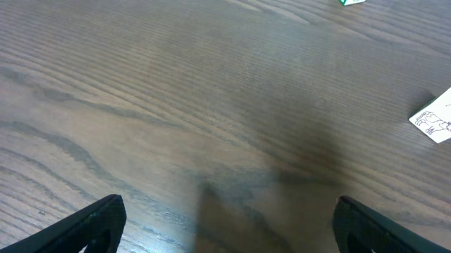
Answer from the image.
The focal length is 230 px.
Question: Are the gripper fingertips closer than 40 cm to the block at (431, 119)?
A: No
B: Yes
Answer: B

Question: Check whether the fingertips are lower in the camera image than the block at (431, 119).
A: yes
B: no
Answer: A

